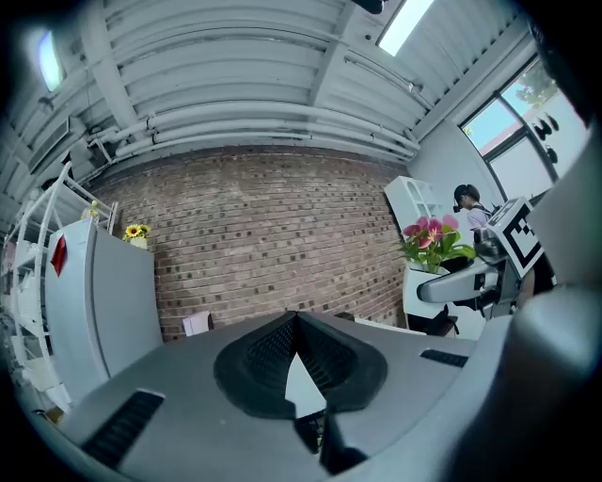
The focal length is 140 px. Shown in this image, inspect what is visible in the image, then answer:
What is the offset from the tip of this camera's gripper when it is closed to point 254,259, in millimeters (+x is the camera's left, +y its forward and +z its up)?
(322, 863, -82)

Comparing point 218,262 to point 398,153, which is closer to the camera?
point 218,262

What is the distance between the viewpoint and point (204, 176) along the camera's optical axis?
3.448 ft

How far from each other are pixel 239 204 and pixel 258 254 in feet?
1.413

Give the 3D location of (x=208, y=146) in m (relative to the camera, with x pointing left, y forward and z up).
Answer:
(0.924, 1.150, 0.959)

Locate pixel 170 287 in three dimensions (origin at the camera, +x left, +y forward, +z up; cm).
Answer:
(88.2, 75.5, -32.7)

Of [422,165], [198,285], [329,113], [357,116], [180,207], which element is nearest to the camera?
[198,285]

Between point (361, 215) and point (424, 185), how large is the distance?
118.3cm

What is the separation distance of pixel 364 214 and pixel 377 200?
348 mm

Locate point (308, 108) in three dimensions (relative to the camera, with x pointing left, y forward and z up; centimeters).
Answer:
(-8.3, 101.1, 118.9)

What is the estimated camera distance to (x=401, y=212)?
1353 millimetres

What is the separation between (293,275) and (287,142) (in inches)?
56.06

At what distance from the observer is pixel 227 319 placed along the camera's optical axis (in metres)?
0.805

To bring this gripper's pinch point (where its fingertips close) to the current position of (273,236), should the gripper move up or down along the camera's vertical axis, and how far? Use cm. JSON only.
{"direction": "up", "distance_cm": 7.9}

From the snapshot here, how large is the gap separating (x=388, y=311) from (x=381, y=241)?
0.687 metres

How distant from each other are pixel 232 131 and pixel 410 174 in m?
2.823

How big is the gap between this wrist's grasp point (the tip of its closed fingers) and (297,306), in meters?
0.938

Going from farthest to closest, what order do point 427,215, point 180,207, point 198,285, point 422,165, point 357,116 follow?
1. point 422,165
2. point 357,116
3. point 427,215
4. point 180,207
5. point 198,285

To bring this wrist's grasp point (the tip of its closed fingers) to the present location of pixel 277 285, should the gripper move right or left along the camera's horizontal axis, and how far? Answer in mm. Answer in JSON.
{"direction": "left", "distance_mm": 161}

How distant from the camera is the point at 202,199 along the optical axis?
0.993m

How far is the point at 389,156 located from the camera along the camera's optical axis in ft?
6.604

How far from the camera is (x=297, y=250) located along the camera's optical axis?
3.526ft

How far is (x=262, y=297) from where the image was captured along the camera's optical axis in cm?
91.3

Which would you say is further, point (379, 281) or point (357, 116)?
point (357, 116)

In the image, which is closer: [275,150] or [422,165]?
[275,150]

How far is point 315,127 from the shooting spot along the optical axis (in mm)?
1213

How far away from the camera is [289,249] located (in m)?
1.062
